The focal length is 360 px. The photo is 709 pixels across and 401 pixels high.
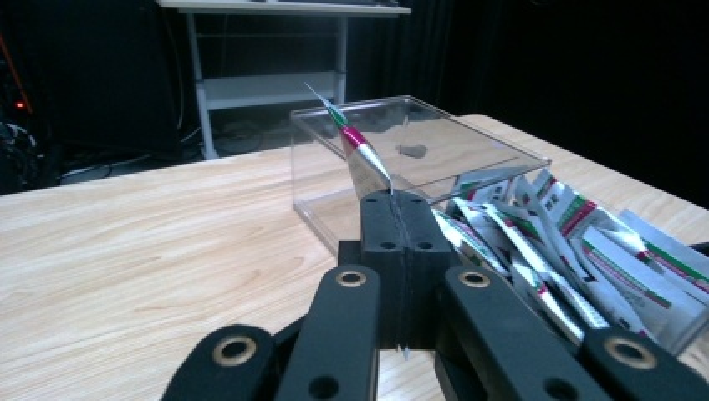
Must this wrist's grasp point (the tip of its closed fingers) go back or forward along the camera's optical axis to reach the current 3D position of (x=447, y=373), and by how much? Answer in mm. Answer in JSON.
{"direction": "back", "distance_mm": 42}

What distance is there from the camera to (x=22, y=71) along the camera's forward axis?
4.524 feet

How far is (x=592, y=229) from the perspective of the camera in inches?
9.22

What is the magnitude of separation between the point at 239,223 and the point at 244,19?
1668 millimetres

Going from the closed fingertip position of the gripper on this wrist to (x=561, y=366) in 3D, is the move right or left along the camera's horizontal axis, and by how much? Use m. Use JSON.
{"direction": "right", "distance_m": 0.019}

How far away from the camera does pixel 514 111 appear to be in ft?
4.55

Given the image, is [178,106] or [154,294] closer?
[154,294]

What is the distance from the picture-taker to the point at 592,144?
3.646 feet

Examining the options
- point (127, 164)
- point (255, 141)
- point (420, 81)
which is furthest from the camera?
point (420, 81)

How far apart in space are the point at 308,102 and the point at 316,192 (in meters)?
1.72

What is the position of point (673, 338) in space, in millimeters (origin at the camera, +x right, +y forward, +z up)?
(178, 202, -77)

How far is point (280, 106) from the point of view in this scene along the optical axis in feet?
6.71

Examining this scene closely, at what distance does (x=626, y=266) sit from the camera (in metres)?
0.21

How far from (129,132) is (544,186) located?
65.05 inches

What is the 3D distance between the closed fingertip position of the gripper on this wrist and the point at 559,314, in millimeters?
135

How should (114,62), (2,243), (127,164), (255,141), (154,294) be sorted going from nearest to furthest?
(154,294), (2,243), (114,62), (127,164), (255,141)

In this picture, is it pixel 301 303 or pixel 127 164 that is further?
pixel 127 164

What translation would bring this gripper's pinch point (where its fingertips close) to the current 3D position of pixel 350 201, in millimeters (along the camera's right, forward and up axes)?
(-13, 182, 7)

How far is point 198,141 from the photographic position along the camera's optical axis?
5.914ft

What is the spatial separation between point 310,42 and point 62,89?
111.9cm

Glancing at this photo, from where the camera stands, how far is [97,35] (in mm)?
1291

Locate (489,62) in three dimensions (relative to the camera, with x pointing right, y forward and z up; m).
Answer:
(0.530, 1.427, 0.546)

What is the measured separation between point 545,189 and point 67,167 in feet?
6.34

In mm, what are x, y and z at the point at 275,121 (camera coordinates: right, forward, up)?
(-459, 2093, 461)

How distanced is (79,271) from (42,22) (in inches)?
57.82

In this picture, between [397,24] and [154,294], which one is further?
[397,24]

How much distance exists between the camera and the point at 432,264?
8.1 cm
